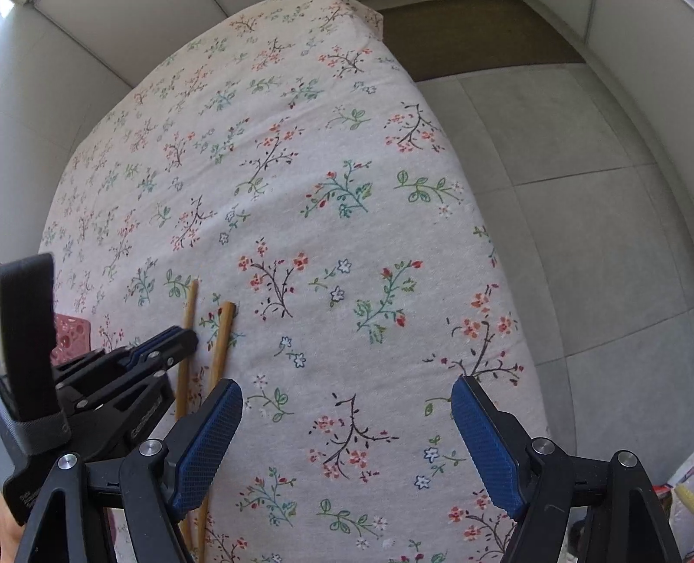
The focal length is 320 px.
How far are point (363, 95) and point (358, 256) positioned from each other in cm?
14.1

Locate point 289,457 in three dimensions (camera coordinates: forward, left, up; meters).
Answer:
(0.184, 0.038, -0.105)

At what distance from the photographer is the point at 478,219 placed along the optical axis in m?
0.184

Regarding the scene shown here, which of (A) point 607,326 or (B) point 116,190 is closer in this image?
(B) point 116,190

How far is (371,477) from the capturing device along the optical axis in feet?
0.550

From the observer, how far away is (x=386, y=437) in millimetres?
170

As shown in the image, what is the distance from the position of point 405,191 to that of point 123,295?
0.272 meters

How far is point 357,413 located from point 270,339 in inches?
2.87

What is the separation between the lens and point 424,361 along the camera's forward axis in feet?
0.566

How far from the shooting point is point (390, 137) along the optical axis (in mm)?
210

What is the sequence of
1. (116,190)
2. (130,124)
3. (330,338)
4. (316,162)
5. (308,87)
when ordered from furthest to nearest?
1. (130,124)
2. (116,190)
3. (308,87)
4. (316,162)
5. (330,338)

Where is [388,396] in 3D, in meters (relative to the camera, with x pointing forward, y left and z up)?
(0.175, -0.022, -0.059)

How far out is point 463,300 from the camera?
0.172m

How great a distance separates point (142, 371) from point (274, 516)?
130 millimetres

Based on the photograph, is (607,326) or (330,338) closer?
(330,338)

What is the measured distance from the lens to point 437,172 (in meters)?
0.193

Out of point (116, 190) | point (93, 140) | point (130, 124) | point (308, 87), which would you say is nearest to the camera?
point (308, 87)

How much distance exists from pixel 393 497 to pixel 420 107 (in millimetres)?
270

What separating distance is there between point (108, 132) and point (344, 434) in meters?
0.557

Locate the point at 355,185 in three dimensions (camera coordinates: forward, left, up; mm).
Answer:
(206, -5, 71)

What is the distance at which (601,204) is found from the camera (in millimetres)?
429

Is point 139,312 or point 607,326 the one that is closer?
point 139,312

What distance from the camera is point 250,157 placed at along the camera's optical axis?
0.815 feet
